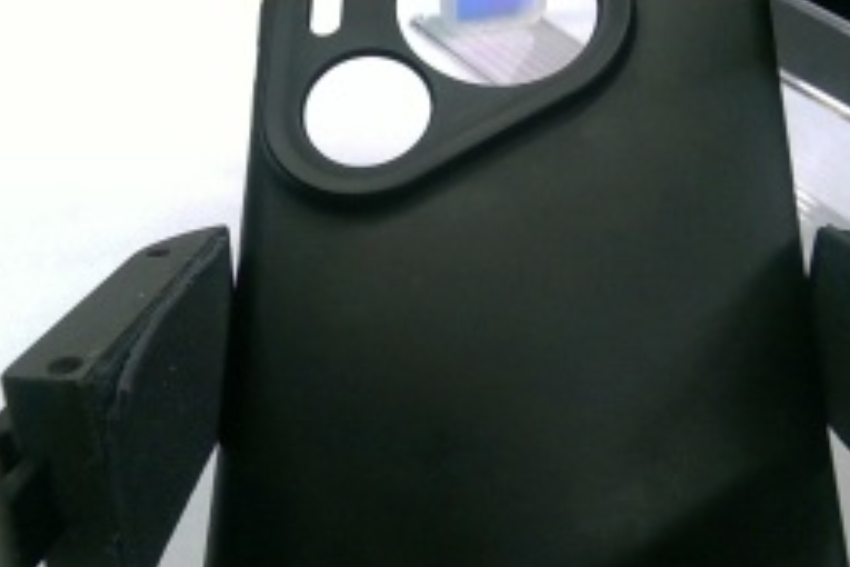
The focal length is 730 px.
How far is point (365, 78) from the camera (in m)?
0.321
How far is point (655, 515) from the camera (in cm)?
7.7
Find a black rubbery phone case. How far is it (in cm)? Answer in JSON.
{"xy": [525, 461], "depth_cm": 7.9}
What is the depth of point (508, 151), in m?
0.090
